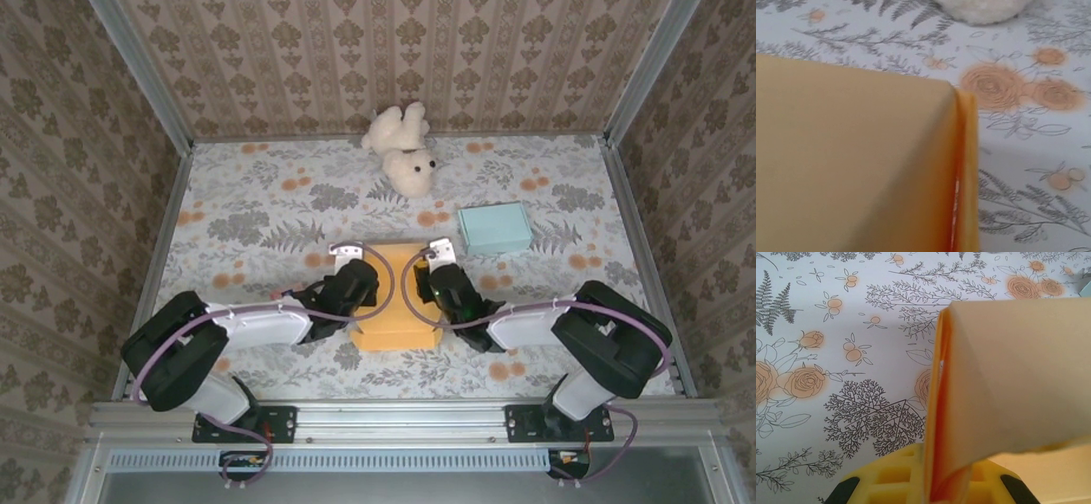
depth from camera for the spot at pixel (797, 15)
Answer in a sentence. -> The photo places the spot at pixel (797, 15) at a depth of 296 millimeters.
Which is the more faraway one, the spot at pixel (826, 155) or the spot at pixel (1033, 250)? Answer in a sentence. -> As for the spot at pixel (826, 155) and the spot at pixel (1033, 250), the farther away is the spot at pixel (1033, 250).
Which is farther away in this picture, the spot at pixel (1059, 193) or the spot at pixel (996, 70)? Answer in a sentence. -> Of the spot at pixel (1059, 193) and the spot at pixel (996, 70), the one sitting further away is the spot at pixel (996, 70).
please estimate depth for the spot at pixel (861, 43)
Answer in a sentence. -> The camera depth at the spot at pixel (861, 43) is 275 millimeters.
The spot at pixel (1046, 80) — depth? Answer in a sentence. -> The spot at pixel (1046, 80) appears at a camera distance of 257 millimeters.
distance from the spot at pixel (797, 15) to the spot at pixel (826, 155)? Answer in a sentence. -> The vector from the spot at pixel (797, 15) to the spot at pixel (826, 155) has a length of 248 millimeters.
